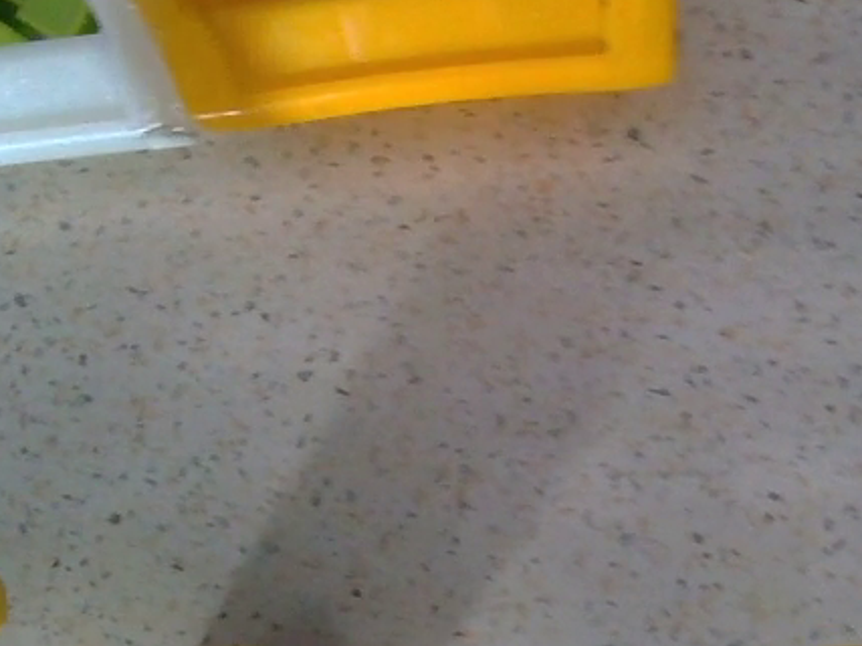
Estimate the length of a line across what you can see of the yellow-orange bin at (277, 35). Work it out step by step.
Actual span: about 11.8 cm
Edges: (146, 17), (675, 17)
Span in pixels = 675 - 146 = 529 px
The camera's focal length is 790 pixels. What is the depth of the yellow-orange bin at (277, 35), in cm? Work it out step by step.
Depth = focal length * actual span / span in pixels = 790 * 11.8 / 529 = 17.6 cm
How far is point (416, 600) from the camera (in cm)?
20.9
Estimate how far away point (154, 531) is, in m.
0.224
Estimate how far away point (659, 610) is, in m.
0.197
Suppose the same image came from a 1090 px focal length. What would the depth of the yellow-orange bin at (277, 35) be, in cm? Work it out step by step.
Depth = focal length * actual span / span in pixels = 1090 * 11.8 / 529 = 24.3 cm
